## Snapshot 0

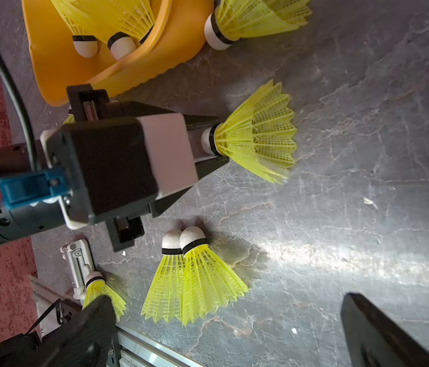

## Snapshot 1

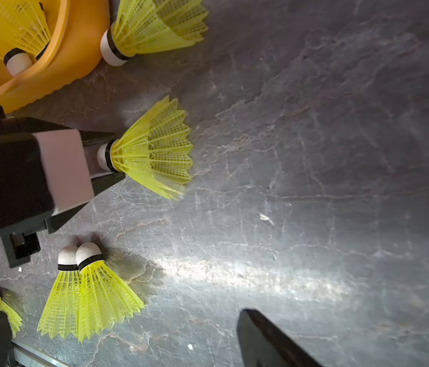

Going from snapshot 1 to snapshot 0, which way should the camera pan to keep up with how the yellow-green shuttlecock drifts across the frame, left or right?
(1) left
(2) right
2
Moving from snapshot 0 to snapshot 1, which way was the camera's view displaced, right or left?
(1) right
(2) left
1
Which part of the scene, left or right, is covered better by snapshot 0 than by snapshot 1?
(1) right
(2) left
2
